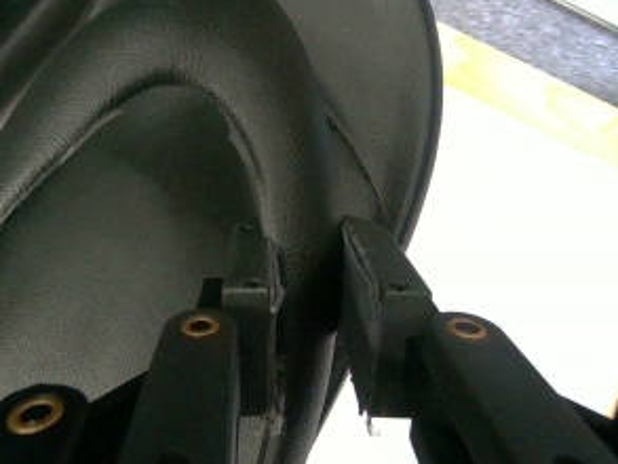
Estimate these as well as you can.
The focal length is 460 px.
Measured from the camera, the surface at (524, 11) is 39.9 inches away.
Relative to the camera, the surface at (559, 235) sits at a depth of 13.5 inches.
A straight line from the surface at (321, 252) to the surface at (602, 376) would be 12.5 inches long.
